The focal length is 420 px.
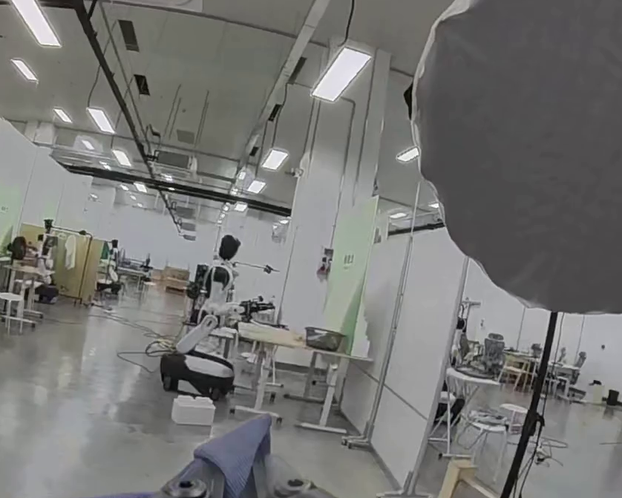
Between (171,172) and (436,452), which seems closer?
(436,452)

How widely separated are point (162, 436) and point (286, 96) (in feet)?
18.168

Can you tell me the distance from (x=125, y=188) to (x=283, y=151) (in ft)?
8.972

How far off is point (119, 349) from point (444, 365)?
379.3 centimetres

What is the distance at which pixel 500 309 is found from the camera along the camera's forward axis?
25.471ft

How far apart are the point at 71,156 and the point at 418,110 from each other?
7384mm

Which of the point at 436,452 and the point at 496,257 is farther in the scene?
the point at 436,452

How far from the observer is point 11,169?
19.124 feet

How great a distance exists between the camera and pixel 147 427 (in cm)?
269.8

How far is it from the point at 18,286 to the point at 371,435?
16.494 ft

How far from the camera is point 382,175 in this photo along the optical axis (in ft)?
22.626

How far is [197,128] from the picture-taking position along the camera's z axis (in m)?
7.168

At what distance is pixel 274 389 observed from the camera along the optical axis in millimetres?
4217

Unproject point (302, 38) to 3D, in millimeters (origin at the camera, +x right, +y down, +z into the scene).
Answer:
(-40, -2523, 4709)

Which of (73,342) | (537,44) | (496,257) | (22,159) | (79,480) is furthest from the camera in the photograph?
(22,159)

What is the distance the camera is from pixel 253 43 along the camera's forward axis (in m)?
5.916

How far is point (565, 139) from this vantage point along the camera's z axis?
729 mm

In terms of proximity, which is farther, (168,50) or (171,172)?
(171,172)

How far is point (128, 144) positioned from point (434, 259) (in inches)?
238.65

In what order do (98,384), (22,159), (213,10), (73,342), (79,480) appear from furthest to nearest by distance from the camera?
1. (22,159)
2. (213,10)
3. (73,342)
4. (98,384)
5. (79,480)

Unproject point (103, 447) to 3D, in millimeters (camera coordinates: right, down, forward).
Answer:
(-1264, 1232, 2204)

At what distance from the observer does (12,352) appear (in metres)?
3.412

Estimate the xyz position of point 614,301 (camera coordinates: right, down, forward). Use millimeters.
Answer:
(713, 107, 826)
